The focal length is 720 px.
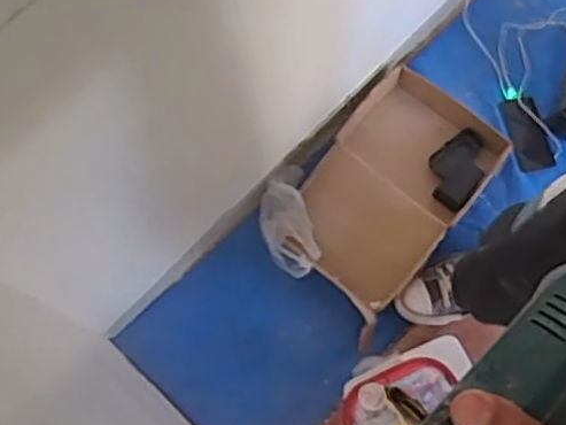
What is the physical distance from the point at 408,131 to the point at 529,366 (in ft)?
3.365

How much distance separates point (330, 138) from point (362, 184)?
4.60 inches

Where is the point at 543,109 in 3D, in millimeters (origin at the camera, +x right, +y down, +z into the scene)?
(493, -194, 1370)

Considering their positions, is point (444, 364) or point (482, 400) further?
point (444, 364)

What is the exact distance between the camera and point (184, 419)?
1.203 metres

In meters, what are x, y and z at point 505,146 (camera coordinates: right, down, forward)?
(0.413, -0.122, 1.341)

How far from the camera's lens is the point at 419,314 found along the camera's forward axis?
1.232 metres

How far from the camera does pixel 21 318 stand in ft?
3.634

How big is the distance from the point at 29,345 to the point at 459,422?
0.884 metres

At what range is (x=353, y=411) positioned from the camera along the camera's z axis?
1.110 metres

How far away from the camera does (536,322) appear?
0.387 meters

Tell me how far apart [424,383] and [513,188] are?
443 millimetres

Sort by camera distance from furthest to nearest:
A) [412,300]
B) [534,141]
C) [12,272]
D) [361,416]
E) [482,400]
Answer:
1. [534,141]
2. [412,300]
3. [361,416]
4. [12,272]
5. [482,400]

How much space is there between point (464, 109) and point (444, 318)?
1.294 ft

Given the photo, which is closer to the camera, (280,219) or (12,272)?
(12,272)

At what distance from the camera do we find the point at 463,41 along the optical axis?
1.418 metres

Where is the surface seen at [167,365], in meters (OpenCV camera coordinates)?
(-0.197, 0.261, 1.232)

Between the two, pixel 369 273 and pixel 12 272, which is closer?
pixel 12 272

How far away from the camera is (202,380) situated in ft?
4.059

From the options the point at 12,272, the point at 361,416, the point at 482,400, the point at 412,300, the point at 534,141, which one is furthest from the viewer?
the point at 534,141

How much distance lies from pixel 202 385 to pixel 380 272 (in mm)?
368

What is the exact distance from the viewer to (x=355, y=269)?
4.217 feet

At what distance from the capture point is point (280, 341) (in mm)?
1272
